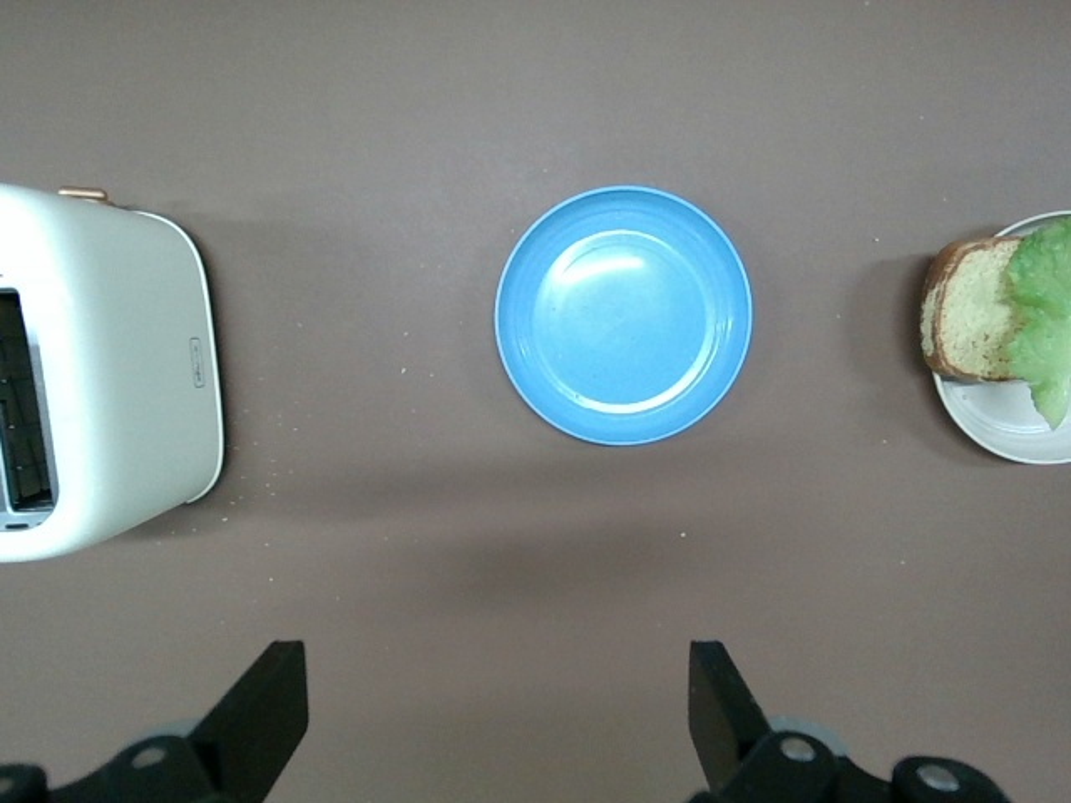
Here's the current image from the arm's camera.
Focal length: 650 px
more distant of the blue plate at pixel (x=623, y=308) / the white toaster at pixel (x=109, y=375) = The blue plate
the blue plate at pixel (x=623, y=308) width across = 0.197 meters
